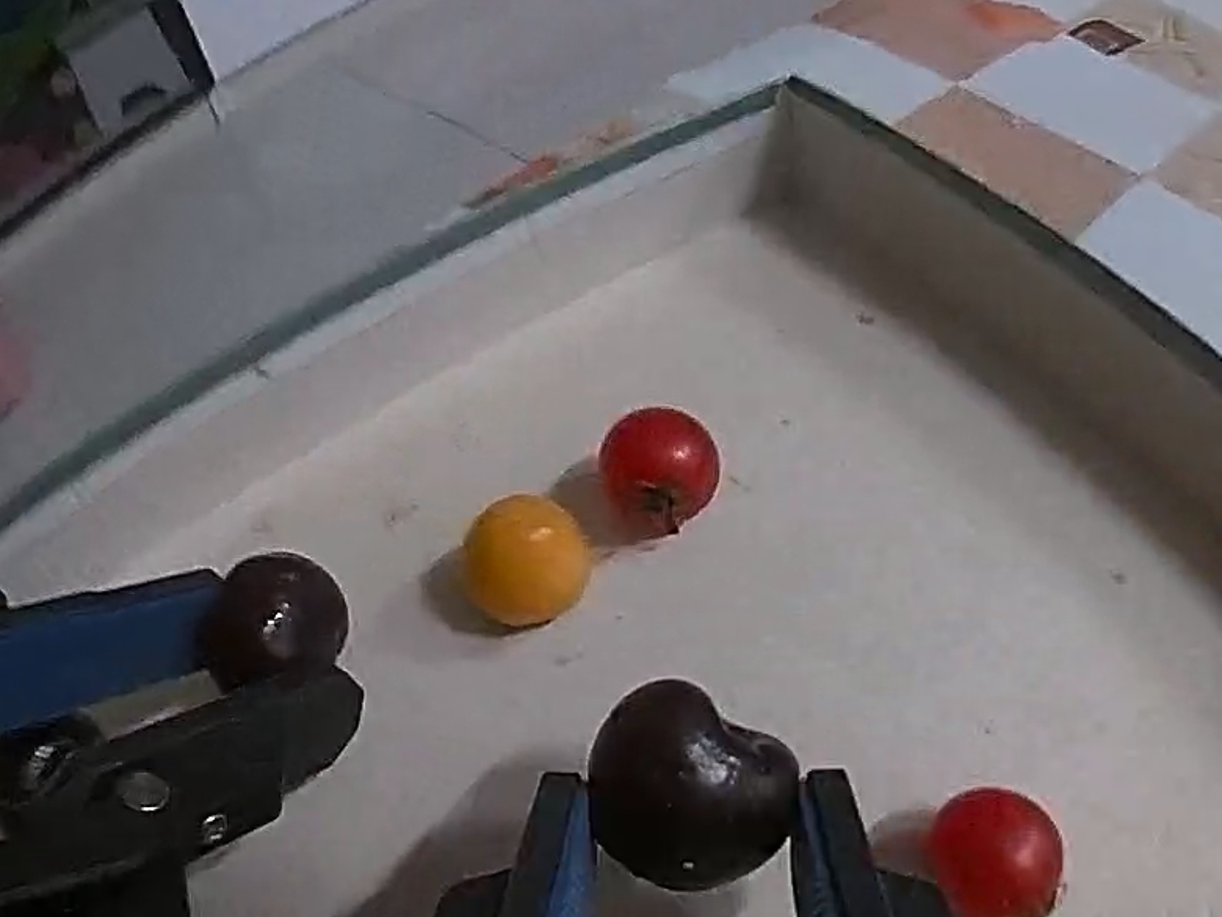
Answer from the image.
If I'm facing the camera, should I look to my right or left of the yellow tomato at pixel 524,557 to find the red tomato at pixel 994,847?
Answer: left
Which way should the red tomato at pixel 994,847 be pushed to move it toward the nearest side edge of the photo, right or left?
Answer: right
